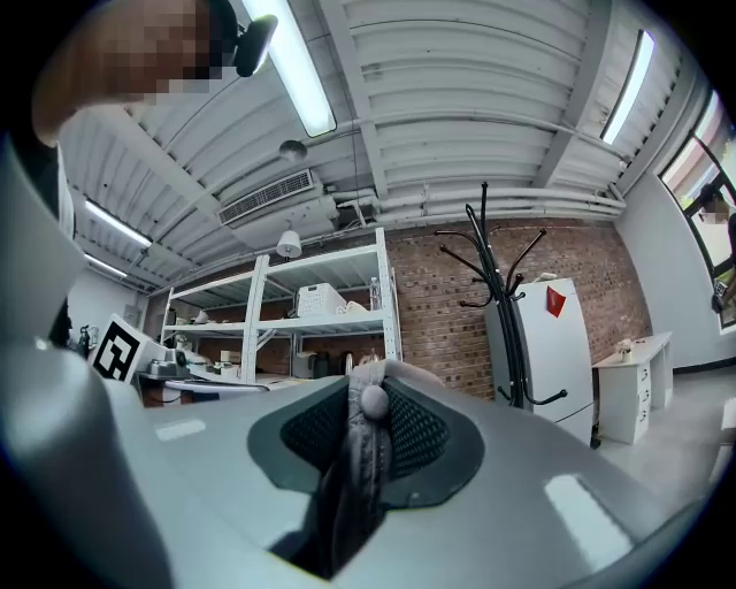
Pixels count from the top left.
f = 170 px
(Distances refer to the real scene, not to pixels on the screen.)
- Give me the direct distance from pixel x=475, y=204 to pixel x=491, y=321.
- about 113cm
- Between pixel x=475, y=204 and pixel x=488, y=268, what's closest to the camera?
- pixel x=488, y=268
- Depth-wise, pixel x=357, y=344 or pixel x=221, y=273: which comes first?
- pixel x=357, y=344
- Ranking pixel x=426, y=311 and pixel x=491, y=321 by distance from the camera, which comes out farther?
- pixel x=426, y=311
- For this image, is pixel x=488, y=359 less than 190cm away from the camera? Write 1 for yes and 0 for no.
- 1
